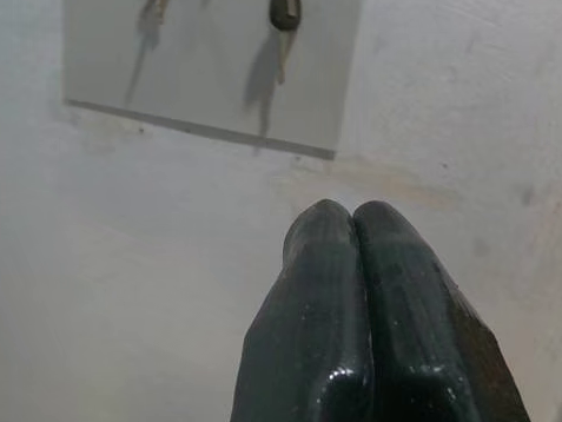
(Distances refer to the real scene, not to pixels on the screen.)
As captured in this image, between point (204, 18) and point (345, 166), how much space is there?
198 mm

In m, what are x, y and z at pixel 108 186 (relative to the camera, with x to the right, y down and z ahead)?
(-0.198, -0.028, 0.560)

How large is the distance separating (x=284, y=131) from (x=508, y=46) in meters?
0.217

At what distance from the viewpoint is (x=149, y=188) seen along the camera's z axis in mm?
544

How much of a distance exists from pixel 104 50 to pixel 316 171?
0.255 metres

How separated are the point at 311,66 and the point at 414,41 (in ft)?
0.314

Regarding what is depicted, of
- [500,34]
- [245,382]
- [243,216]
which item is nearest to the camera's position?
[245,382]

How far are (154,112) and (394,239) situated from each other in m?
0.470

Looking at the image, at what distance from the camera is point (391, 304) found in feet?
0.211

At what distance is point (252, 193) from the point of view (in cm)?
50.9

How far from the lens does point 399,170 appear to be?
1.497ft

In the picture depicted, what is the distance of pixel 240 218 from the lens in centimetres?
52.4

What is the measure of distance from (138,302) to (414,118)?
39.6 cm

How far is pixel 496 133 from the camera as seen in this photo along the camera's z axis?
422mm

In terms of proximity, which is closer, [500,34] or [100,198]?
[500,34]

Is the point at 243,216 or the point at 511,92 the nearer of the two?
the point at 511,92

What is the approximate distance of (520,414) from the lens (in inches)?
2.35

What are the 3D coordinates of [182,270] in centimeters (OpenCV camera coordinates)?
(-11.5, 6.9, 56.9)

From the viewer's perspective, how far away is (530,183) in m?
0.428

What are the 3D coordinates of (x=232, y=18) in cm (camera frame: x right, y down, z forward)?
(-4.5, -18.2, 44.6)

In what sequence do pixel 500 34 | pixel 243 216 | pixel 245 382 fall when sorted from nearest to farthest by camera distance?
pixel 245 382, pixel 500 34, pixel 243 216

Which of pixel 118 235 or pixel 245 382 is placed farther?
pixel 118 235

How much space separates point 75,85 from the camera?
526 mm
